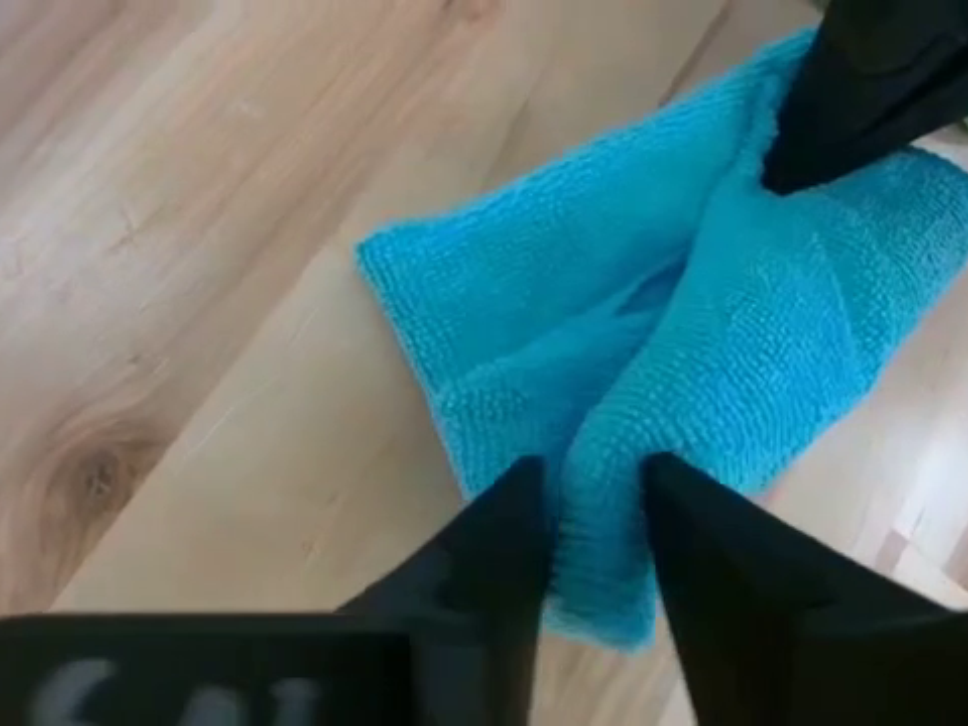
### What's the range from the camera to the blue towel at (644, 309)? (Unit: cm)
The range from the camera to the blue towel is 14.3 cm.

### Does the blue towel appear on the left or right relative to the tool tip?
To line up with the blue towel, the gripper must shift right.

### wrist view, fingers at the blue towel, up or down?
Seen from the hand camera, aiming at the blue towel calls for a shift up.

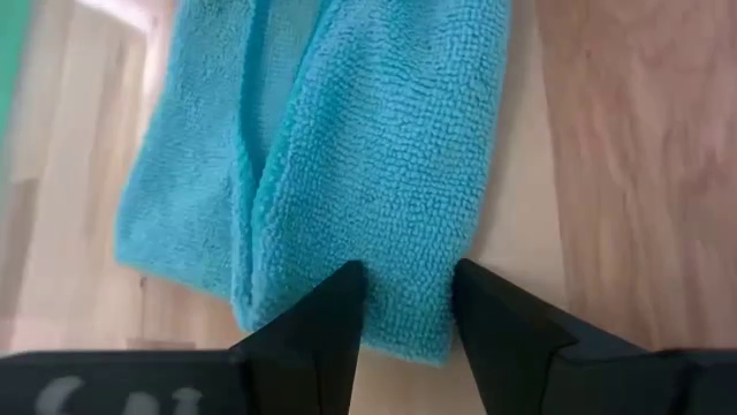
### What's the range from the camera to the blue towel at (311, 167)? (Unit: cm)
The range from the camera to the blue towel is 11.0 cm.

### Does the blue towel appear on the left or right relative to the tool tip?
To line up with the blue towel, the gripper must shift left.

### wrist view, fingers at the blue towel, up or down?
Seen from the hand camera, aiming at the blue towel calls for a shift up.

